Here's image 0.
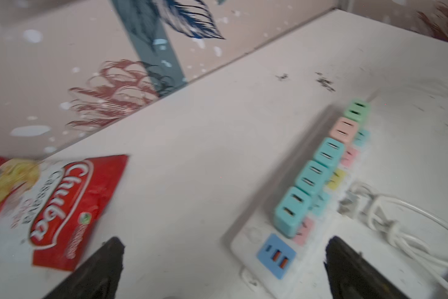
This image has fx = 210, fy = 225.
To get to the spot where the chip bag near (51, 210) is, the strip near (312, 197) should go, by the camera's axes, 37 cm left, 5 cm down and 9 cm forward.
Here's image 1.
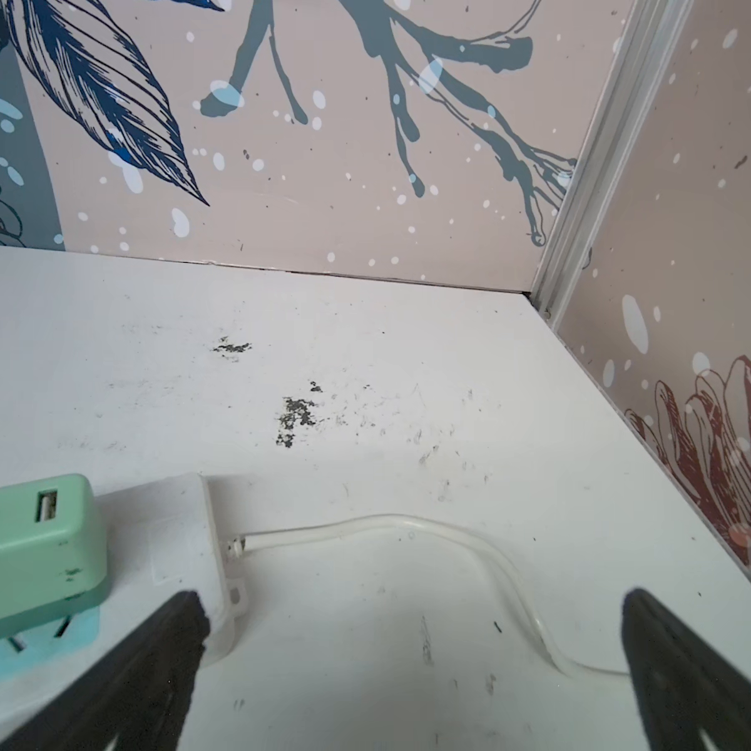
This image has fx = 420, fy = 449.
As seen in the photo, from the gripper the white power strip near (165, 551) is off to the left.
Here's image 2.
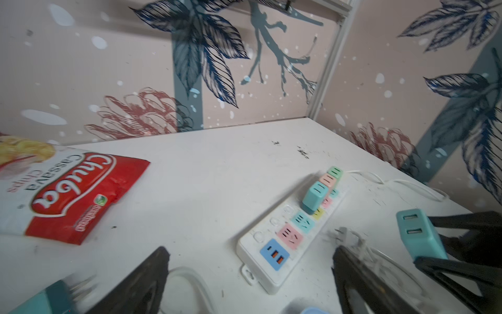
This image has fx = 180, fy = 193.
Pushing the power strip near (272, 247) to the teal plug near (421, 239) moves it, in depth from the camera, closer
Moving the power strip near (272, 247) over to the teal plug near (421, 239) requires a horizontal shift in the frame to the right.
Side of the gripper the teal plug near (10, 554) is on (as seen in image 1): left
